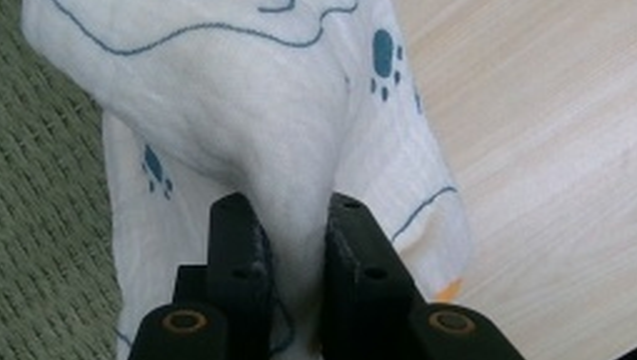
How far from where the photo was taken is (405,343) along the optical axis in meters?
0.07

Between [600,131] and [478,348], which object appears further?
[600,131]

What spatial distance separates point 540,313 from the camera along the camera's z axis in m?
0.34

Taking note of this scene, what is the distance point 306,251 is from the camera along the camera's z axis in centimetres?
9.2

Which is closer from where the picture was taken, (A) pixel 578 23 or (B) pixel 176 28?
(B) pixel 176 28

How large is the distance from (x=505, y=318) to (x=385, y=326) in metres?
0.28

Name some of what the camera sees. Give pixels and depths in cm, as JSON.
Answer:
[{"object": "cloth", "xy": [246, 91], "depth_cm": 8.6}]

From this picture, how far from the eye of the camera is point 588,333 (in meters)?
0.34

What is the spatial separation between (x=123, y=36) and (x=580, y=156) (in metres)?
0.30

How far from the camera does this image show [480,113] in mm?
323

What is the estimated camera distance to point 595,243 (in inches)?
13.27

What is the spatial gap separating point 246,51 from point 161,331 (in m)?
0.04

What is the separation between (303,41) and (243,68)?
0.42 inches

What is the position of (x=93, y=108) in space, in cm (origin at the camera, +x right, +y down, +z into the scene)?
(-12.9, -4.1, 29.8)

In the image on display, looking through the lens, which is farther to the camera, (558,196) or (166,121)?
(558,196)

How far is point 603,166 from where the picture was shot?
333 mm

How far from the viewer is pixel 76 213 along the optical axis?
0.30m

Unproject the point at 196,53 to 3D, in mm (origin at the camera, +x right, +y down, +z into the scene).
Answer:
(-20, -20, 85)
